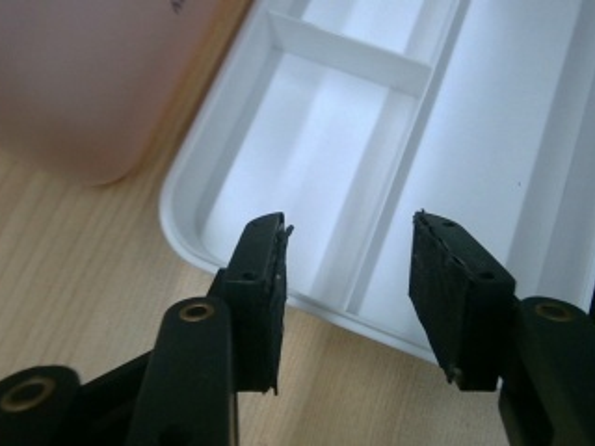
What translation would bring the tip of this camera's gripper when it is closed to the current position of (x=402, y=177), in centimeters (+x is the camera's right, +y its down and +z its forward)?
(3.5, -2.8, 6.8)

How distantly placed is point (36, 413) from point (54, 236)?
14.7 centimetres

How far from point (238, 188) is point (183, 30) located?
0.07 meters

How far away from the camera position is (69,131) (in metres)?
0.15

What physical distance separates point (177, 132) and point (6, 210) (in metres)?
0.08

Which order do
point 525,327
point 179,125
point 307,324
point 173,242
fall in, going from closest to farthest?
point 525,327 → point 173,242 → point 307,324 → point 179,125

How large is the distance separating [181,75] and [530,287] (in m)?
0.18

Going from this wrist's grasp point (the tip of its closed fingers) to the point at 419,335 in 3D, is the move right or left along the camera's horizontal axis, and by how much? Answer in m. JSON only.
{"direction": "right", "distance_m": 0.038}

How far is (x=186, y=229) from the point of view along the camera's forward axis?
0.16 m

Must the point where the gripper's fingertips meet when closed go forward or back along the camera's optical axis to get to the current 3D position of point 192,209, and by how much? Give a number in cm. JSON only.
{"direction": "forward", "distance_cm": 5.5}

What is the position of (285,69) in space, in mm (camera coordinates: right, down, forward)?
(-6, -73, 192)

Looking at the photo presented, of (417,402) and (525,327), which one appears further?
(417,402)

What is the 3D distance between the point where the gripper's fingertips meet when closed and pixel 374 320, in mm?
66

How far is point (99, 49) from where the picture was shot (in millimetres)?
135

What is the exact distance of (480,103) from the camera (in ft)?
0.62

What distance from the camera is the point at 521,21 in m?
0.20

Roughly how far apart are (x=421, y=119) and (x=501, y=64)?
5.1 cm

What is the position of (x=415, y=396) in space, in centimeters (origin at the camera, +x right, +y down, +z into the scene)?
(4.8, 7.0, 16.2)

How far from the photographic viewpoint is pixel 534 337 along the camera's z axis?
62mm

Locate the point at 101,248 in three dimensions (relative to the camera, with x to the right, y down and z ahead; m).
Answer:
(-0.085, 0.011, 0.177)

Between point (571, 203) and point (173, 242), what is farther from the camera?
point (571, 203)

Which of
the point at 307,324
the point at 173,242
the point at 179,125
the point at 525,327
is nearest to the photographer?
the point at 525,327

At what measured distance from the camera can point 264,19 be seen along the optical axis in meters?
0.18

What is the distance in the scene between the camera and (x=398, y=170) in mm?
180

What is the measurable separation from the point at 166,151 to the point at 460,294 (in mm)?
150

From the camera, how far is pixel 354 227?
0.580 feet

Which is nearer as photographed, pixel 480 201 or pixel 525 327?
pixel 525 327
